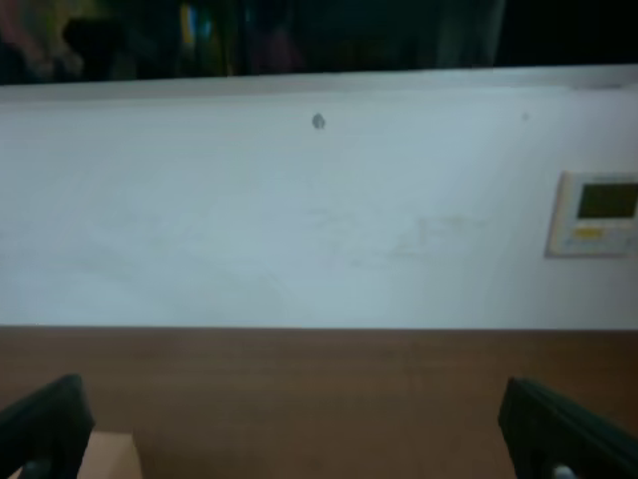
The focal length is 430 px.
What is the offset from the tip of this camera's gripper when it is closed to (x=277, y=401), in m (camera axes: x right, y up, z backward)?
(-0.050, -0.177, -0.469)

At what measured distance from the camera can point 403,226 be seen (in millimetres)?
651

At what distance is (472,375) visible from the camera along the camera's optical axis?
61.2 centimetres

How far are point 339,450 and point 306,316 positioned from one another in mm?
255

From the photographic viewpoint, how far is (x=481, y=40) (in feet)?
1.926

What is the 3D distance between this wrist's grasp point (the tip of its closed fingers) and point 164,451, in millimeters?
474

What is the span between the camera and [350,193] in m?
0.631

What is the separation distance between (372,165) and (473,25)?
0.225 metres

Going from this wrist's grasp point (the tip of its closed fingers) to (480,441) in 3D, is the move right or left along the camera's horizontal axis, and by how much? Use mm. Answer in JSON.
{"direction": "right", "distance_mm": 191}

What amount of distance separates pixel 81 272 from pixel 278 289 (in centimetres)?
32.4

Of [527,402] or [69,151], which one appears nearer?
[527,402]

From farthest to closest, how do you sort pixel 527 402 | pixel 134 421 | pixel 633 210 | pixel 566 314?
pixel 566 314
pixel 633 210
pixel 134 421
pixel 527 402

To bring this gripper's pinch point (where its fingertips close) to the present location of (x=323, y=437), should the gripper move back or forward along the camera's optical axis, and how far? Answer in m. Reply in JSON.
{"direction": "forward", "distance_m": 0.413}

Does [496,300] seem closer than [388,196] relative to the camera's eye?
No

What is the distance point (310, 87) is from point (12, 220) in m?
0.506

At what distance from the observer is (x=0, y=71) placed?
1.967 ft

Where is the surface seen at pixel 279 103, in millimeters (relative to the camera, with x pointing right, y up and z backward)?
(-54, 184, -580)

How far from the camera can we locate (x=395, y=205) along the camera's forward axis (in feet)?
2.096

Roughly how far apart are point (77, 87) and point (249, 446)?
1.792 feet

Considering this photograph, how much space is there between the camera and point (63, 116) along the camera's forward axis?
587 millimetres

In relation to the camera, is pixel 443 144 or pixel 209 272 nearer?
pixel 443 144

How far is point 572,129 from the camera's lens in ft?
1.946

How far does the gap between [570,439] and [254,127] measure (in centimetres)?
56.8

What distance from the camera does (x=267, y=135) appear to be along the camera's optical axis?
59.8cm

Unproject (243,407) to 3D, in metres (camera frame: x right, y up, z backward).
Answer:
(-0.097, -0.216, -0.550)

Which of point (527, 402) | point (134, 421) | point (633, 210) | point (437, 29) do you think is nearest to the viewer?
point (527, 402)

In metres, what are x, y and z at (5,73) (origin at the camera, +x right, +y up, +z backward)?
(-0.457, 0.242, -0.601)
